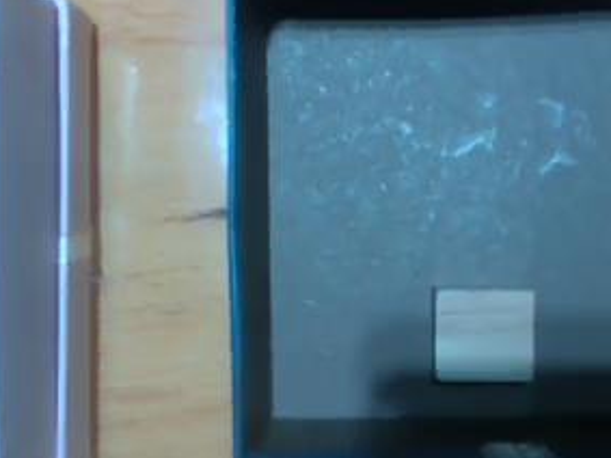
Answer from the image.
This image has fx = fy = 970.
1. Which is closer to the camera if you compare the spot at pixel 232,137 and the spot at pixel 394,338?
spot at pixel 232,137
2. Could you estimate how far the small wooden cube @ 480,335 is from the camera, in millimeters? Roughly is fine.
292
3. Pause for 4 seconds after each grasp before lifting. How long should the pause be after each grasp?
4 seconds
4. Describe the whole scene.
A tray with dark sides and a grey bottom covered in whitish scuffs fills most of the view, with one pale, square wooden block near its lower side. To the left is a strip of light wood-grained surface with a dark mark on it. A grey object with a bright line along it runs down the left edge.
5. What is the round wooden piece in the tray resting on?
It's square, not round, and rests on the tray's grey bottom.
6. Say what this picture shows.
A pale wooden block sits in a dark-edged tray with a grey, scuffed bottom, on a light wooden surface.
